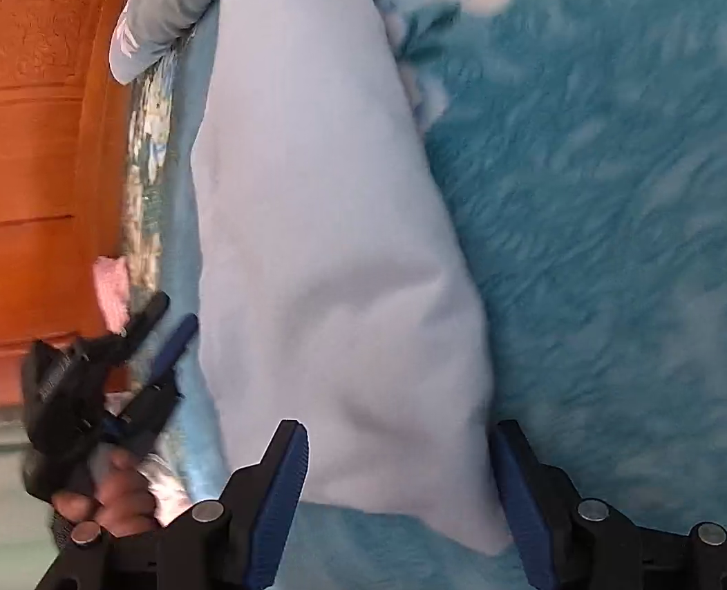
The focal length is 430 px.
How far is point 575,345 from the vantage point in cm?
9.6

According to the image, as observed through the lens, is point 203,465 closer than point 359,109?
No

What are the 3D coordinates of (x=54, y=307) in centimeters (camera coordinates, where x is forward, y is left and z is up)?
(78.3, 70.9, -1.7)

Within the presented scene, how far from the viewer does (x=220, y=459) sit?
0.367m

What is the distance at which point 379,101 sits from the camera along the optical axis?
0.412 feet

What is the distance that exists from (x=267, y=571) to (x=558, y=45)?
14.2 cm

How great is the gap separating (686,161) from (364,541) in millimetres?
196

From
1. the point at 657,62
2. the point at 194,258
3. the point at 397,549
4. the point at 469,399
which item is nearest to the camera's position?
the point at 657,62

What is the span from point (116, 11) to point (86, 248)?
22.11 inches

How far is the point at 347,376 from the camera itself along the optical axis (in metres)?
0.136

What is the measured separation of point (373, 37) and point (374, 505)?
6.54 inches

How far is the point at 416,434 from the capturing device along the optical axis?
11.8 cm

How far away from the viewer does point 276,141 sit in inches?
5.73

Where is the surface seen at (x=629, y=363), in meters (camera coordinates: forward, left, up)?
(0.084, -0.061, -0.015)

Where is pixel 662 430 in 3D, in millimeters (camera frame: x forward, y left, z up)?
(76, -68, -30)

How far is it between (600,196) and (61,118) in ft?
3.361

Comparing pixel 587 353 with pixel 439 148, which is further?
pixel 439 148

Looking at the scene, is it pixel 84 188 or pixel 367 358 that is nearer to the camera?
pixel 367 358

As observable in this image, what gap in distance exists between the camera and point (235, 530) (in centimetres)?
7.3

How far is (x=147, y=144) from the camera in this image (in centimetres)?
59.4

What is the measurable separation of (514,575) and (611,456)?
58 mm

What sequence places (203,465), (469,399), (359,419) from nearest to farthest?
(469,399), (359,419), (203,465)

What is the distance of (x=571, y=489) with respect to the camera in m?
0.078
